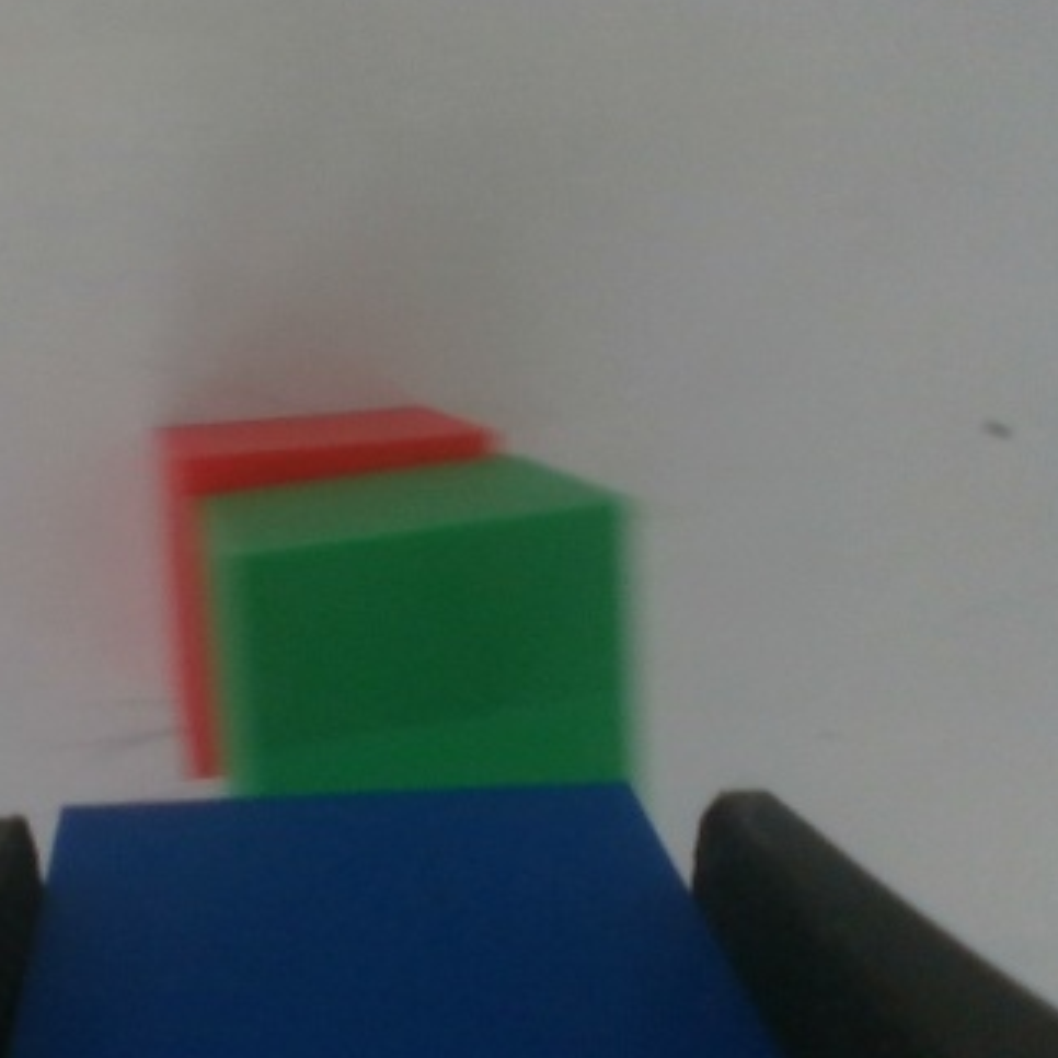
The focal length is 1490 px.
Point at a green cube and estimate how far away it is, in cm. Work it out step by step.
Location: (415, 589)
Endpoints: (216, 632), (623, 616)
Apparent size = √((623 - 216)² + (632 - 616)²) = 407 px
Real size ≈ 5.1 cm
Distance from the camera = focal length × real size / apparent size = 1490 × 5.1 / 407 = 18.7 cm
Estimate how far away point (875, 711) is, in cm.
30.6
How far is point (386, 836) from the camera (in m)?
0.12
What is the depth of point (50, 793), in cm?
27.7
